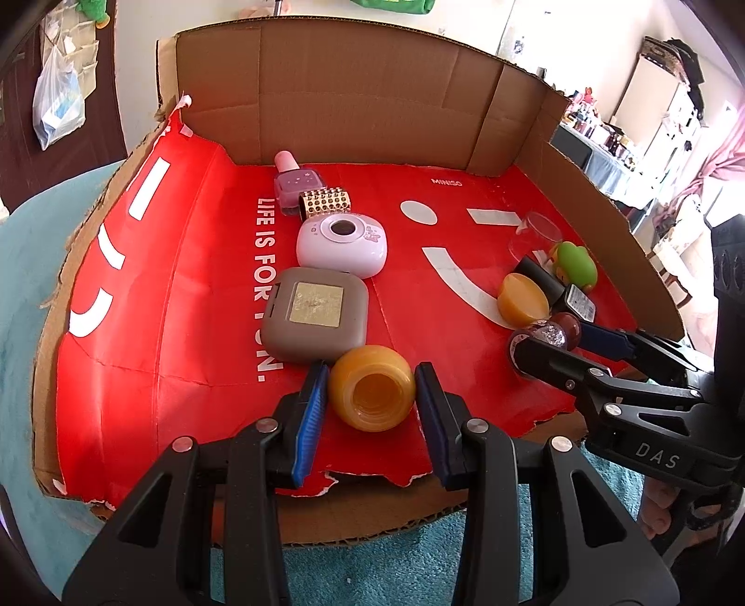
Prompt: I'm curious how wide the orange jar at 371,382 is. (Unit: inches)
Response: 1.3 inches

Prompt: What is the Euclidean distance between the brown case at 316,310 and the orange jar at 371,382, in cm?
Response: 4.1 centimetres

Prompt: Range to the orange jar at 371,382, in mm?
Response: 109 millimetres

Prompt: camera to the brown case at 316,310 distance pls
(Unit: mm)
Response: 128 millimetres

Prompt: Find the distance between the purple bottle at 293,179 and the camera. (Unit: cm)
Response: 19.0 centimetres

